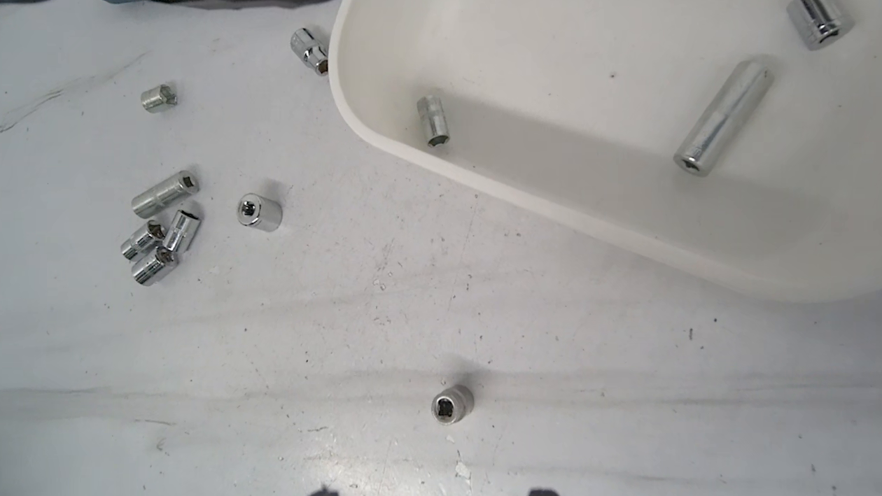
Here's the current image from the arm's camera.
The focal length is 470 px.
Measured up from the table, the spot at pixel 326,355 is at 0.0 cm.
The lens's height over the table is 24.7 cm.
